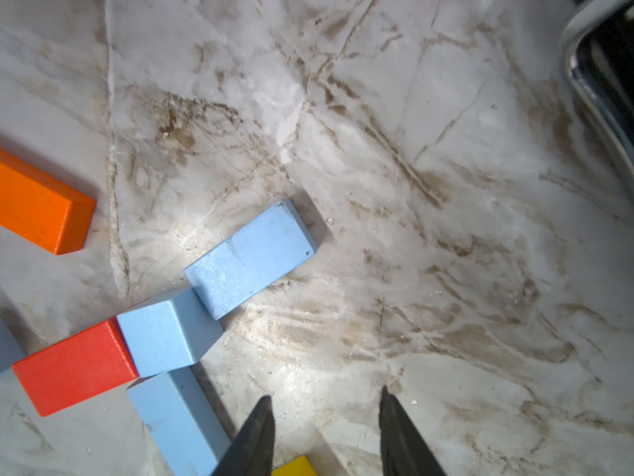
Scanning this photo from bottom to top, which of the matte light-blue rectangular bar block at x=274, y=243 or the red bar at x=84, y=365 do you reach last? the matte light-blue rectangular bar block
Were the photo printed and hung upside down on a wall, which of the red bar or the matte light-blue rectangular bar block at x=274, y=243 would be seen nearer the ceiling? the red bar
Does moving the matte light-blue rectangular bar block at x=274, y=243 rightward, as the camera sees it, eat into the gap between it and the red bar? no
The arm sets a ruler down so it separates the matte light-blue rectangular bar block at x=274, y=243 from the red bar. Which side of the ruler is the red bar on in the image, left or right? left
